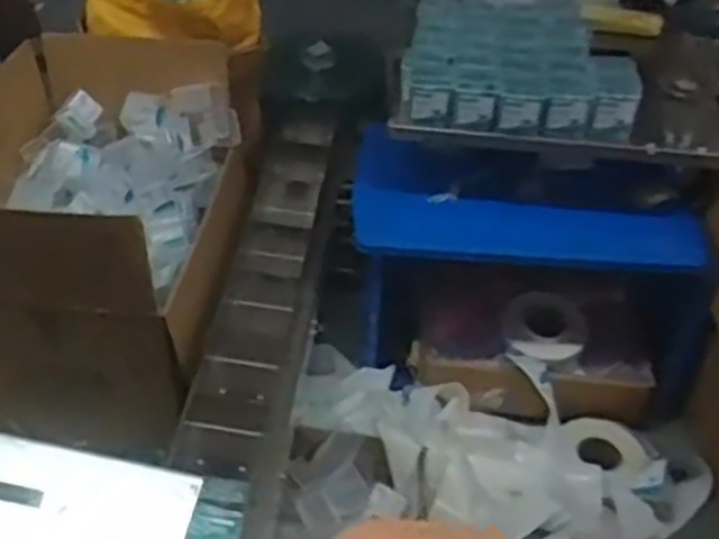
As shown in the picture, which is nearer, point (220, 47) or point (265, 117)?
point (220, 47)

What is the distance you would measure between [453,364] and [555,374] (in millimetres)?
205

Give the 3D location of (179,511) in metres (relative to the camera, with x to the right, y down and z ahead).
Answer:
(-0.112, 0.150, 0.548)

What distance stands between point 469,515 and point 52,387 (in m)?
0.826

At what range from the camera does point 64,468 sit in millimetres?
554

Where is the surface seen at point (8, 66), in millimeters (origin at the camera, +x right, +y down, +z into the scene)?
(-717, -415, 1740)

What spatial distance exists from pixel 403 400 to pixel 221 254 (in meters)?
0.483

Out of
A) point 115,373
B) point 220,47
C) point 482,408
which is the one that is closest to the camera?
point 115,373

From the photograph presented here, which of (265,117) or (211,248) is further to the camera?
(265,117)

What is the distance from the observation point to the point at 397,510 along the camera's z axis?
1.645 metres

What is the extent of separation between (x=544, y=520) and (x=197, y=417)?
0.700 m

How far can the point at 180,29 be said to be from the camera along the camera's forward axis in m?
1.800

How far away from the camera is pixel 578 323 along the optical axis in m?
1.930

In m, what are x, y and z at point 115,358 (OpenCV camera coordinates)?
(-0.449, 0.165, 1.606)

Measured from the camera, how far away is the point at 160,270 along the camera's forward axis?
1668 mm

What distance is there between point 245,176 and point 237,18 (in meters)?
0.366

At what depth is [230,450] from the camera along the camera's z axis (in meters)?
1.587

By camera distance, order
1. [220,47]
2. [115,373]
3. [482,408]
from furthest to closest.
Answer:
[482,408] → [220,47] → [115,373]

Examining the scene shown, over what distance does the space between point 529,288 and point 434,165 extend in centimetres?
32.6

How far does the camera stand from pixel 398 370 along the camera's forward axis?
1.940m

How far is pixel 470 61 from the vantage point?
1.743m

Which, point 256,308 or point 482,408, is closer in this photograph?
point 256,308

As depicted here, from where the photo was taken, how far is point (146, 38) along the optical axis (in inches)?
72.01
